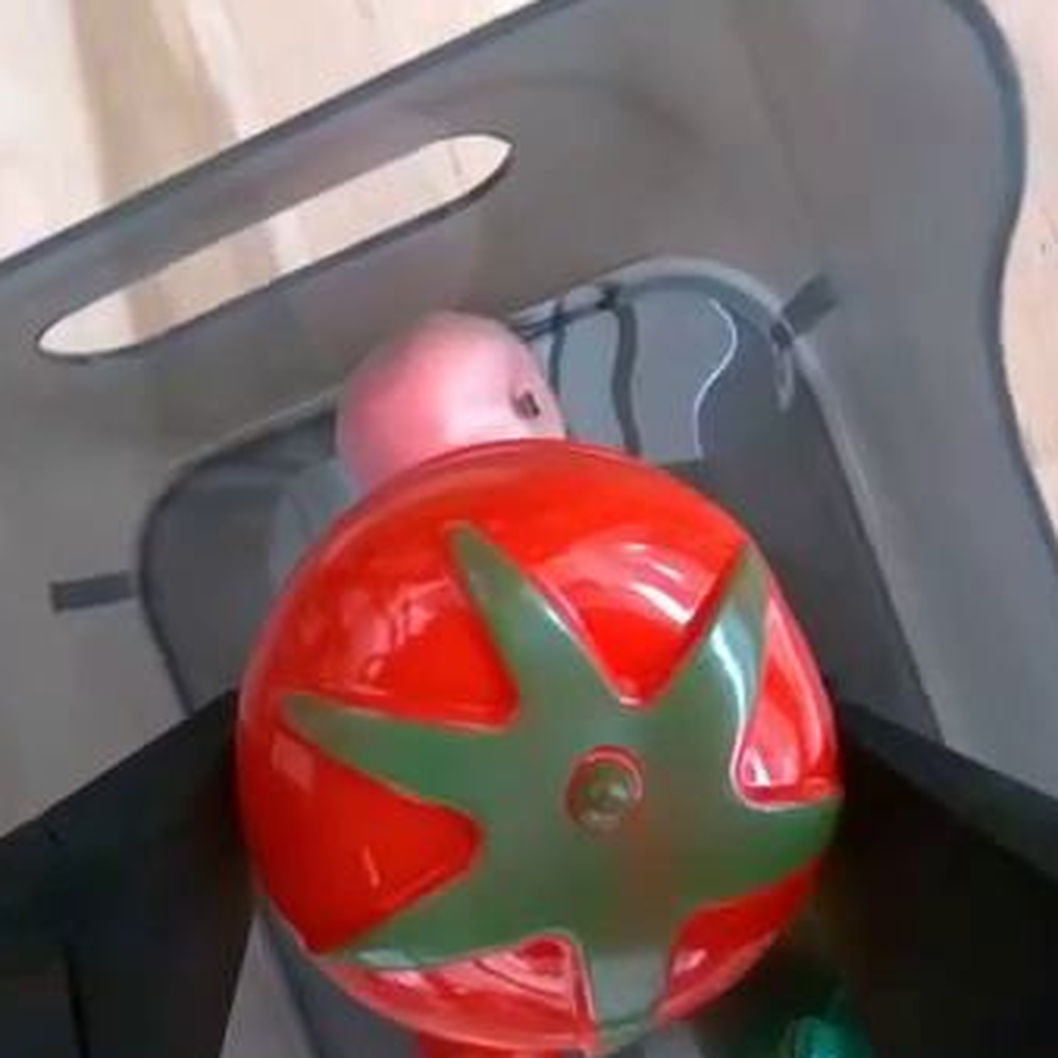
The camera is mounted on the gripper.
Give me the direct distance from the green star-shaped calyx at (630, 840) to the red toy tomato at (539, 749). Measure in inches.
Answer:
0.4 in
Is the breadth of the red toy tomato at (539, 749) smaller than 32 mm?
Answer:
no
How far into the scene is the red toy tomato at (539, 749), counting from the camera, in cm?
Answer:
7.7 cm
